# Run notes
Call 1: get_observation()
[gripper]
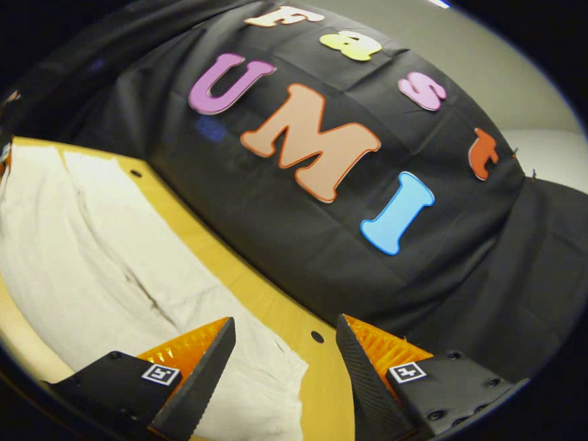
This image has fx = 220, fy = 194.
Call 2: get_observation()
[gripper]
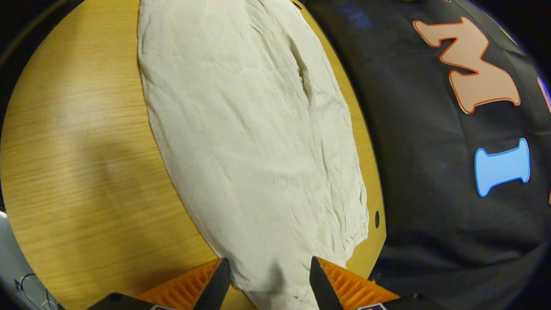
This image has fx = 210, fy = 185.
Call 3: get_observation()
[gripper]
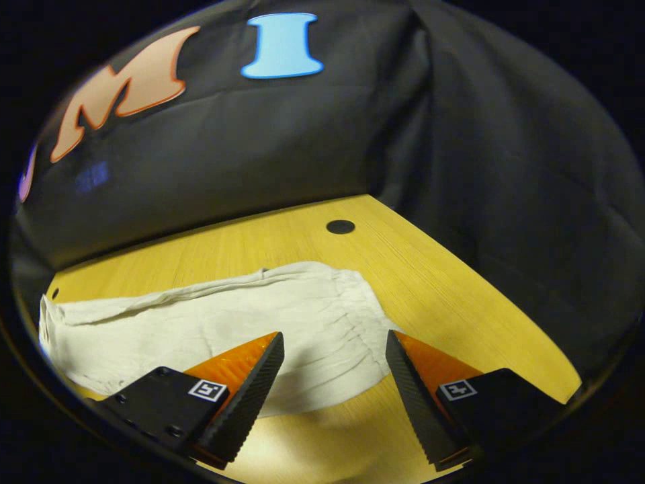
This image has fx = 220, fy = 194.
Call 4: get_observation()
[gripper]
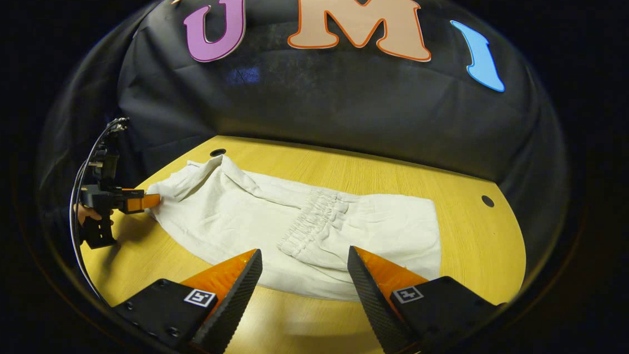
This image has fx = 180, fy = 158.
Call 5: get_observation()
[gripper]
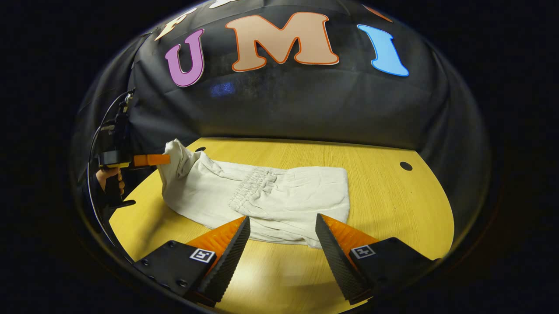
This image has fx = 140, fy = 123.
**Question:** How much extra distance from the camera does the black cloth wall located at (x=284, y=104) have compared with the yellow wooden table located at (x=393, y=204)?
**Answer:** Around 11.1 centimetres.

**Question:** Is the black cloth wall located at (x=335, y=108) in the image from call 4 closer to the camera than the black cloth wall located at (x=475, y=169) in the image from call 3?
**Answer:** Yep.

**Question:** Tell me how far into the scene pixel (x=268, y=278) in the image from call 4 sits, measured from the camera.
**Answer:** Around 9.9 centimetres.

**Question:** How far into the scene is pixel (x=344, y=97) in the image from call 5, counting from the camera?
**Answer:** Around 19.0 centimetres.

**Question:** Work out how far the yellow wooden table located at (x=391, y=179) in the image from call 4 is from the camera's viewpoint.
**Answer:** Around 19.9 centimetres.

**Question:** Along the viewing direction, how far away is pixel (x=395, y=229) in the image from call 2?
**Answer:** Around 59.0 centimetres.

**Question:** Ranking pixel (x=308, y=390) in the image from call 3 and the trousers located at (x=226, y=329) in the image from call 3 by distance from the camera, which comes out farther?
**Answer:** The trousers located at (x=226, y=329) in the image from call 3.

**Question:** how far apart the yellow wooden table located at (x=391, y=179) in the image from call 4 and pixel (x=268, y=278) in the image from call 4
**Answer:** Around 17.6 centimetres.

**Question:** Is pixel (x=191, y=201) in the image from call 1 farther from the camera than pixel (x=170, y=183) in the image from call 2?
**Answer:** Yep.

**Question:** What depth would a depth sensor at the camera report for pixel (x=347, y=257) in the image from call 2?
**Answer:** Around 26.0 centimetres.

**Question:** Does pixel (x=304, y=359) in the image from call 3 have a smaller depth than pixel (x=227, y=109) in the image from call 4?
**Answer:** Yep.

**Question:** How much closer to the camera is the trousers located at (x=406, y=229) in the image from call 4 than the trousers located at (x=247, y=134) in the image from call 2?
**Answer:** 6.3 centimetres.

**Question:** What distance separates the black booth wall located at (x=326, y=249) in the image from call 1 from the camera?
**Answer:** Around 63.0 centimetres.

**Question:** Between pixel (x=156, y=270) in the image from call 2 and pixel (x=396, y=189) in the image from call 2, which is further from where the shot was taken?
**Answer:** Pixel (x=396, y=189) in the image from call 2.

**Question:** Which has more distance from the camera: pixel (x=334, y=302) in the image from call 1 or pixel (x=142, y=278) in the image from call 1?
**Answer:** Pixel (x=334, y=302) in the image from call 1.

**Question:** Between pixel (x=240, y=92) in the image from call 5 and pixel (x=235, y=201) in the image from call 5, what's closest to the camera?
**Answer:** Pixel (x=235, y=201) in the image from call 5.

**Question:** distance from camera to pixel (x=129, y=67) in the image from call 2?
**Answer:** Around 10.9 centimetres.

